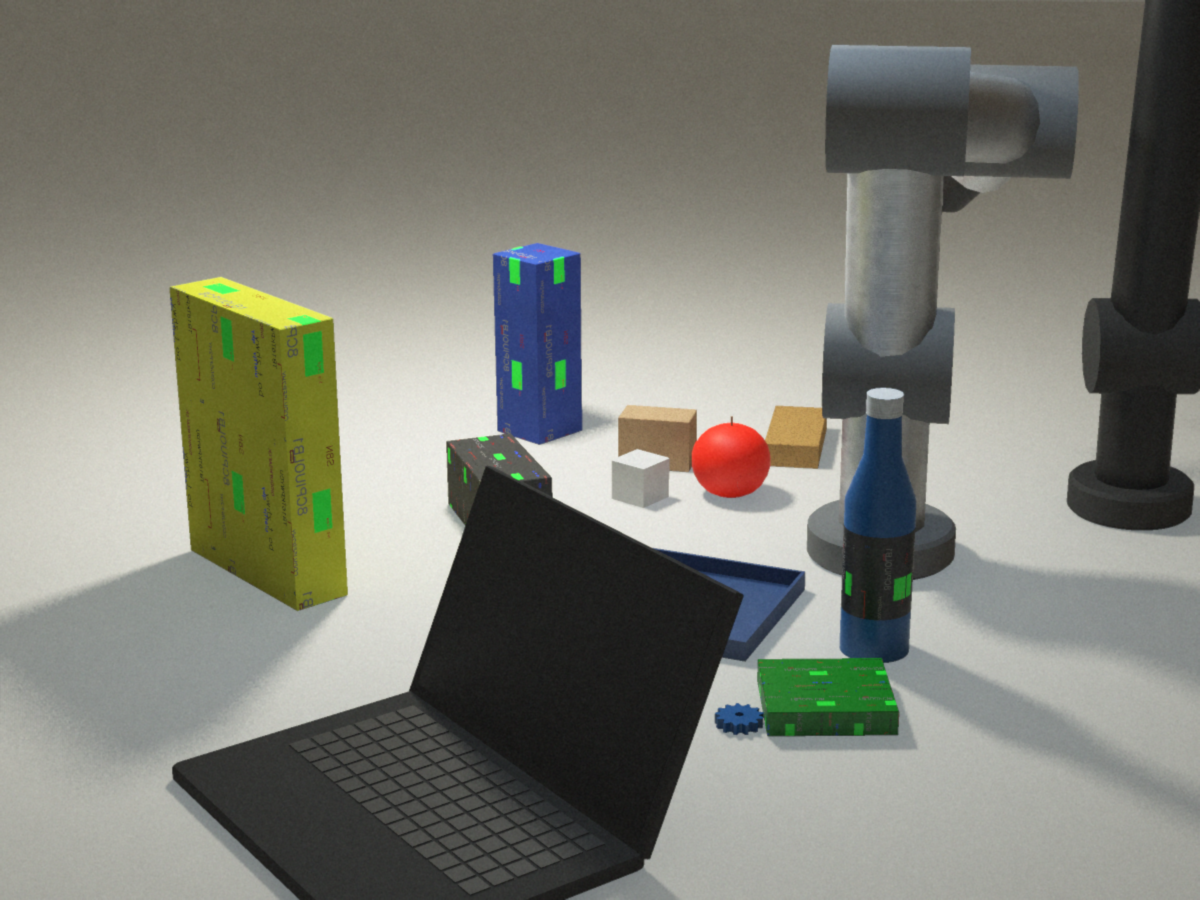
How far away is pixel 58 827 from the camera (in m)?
1.43

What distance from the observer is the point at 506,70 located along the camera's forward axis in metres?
4.80

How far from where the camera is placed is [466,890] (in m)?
1.33

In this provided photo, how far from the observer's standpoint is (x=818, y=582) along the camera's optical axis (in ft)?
6.05

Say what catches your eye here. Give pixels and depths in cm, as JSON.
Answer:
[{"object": "gear", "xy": [739, 719], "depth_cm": 156.7}]

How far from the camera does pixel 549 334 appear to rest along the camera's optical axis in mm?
2185

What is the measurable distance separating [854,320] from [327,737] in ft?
2.02

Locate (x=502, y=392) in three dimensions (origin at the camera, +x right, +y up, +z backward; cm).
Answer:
(-11.0, 6.5, -223.6)

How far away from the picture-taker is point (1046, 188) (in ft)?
11.43

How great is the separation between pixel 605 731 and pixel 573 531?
0.16 m

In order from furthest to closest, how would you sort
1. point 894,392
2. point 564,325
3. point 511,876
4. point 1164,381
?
point 564,325 → point 1164,381 → point 894,392 → point 511,876

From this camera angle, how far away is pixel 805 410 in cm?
224.0

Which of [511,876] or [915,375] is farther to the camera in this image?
[915,375]

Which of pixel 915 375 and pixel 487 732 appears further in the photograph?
pixel 915 375

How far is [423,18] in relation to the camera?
5747mm

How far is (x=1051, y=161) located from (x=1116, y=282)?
13.4 centimetres

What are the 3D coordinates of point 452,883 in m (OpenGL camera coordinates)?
(-0.100, -0.293, -1.337)

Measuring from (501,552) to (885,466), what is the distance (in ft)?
1.08
